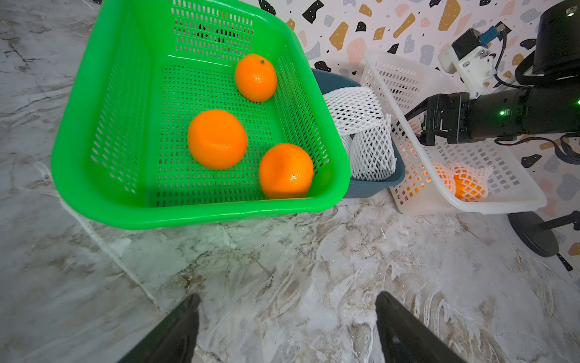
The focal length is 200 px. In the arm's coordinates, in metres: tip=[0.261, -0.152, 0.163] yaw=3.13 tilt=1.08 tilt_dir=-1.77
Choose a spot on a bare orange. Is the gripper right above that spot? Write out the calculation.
Bare orange: at (216, 132)
Spot straight below the gripper: (239, 318)
Error right in the picture ≈ -0.058 m
Error up in the picture ≈ 0.172 m
Picture right, in the arm's axes = (cos(yaw), sin(yaw)) = (cos(3.13), sin(3.13)) = (-1.000, 0.012)
Picture up, in the arm's axes = (-sin(yaw), cos(yaw)) = (-0.012, -1.000)
Move = error right · picture right + error up · picture up = -0.058 · (-1.000, 0.012) + 0.172 · (-0.012, -1.000) = (0.056, -0.173) m
Target = tip + move = (0.261, -0.152) + (0.056, -0.173) = (0.317, -0.325) m
Distance to move = √(0.056² + (-0.173)²) = 0.182 m
Lined up (within 0.02 m)? 0.182 ≥ 0.02, so no
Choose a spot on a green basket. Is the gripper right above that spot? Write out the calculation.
Green basket: at (166, 49)
Spot straight below the gripper: (239, 318)
Error right in the picture ≈ -0.170 m
Error up in the picture ≈ 0.362 m
Picture right, in the arm's axes = (cos(yaw), sin(yaw)) = (cos(3.13), sin(3.13)) = (-1.000, 0.012)
Picture up, in the arm's axes = (-sin(yaw), cos(yaw)) = (-0.012, -1.000)
Move = error right · picture right + error up · picture up = -0.170 · (-1.000, 0.012) + 0.362 · (-0.012, -1.000) = (0.166, -0.364) m
Target = tip + move = (0.261, -0.152) + (0.166, -0.364) = (0.427, -0.516) m
Distance to move = √(0.166² + (-0.364)²) = 0.400 m
Lined up (within 0.02 m)? 0.400 ≥ 0.02, so no
